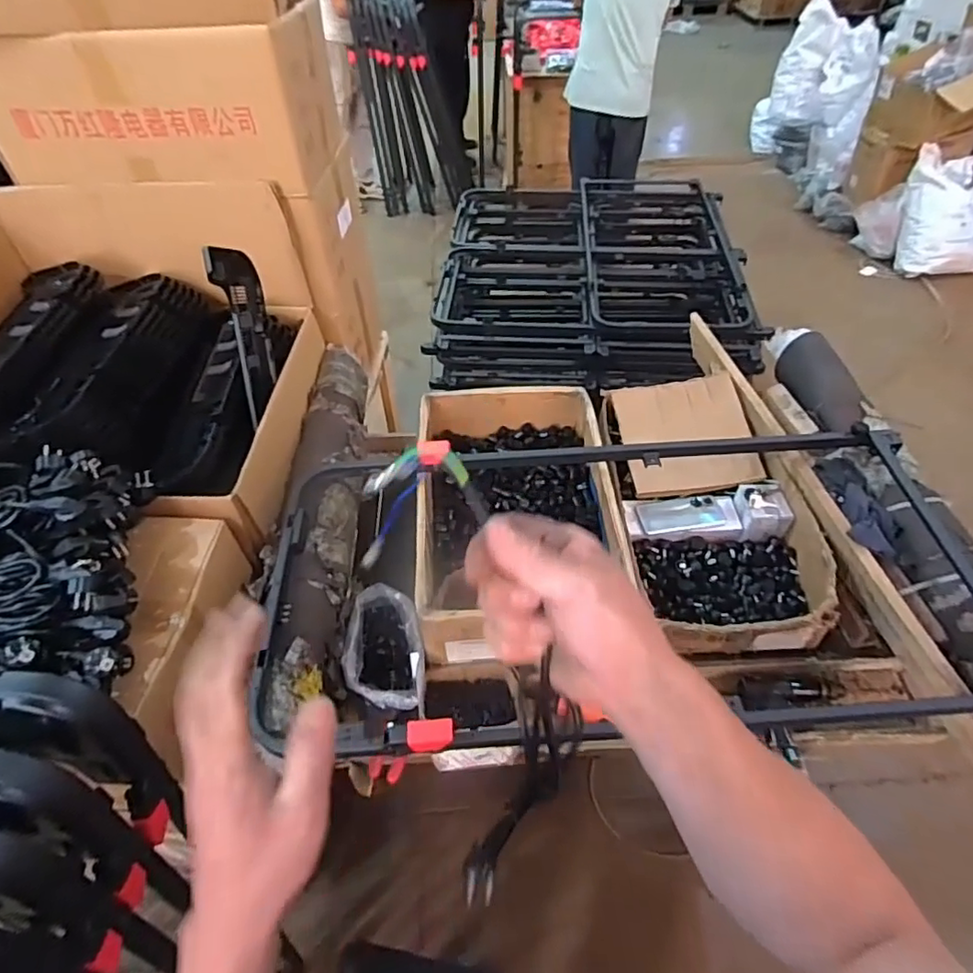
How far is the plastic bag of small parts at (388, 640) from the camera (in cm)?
96.7
